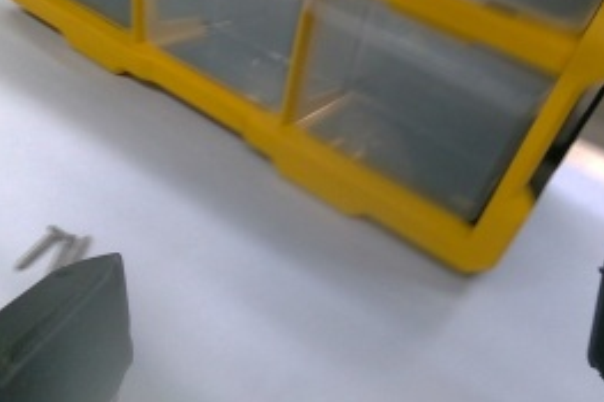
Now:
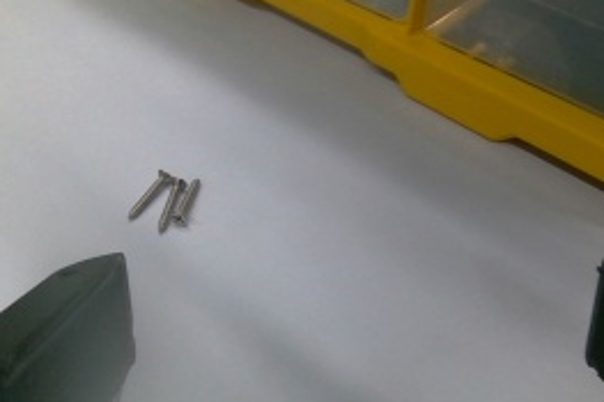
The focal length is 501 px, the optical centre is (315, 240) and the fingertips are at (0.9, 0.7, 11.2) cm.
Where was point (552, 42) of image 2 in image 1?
[398, 142]
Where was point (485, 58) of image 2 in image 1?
[343, 150]
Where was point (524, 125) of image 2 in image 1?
[373, 204]
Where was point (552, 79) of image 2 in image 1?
[394, 171]
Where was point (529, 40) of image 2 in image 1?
[379, 139]
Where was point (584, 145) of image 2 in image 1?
[415, 223]
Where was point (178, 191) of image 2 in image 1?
[67, 245]
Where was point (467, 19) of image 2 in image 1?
[330, 118]
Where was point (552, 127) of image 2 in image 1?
[392, 207]
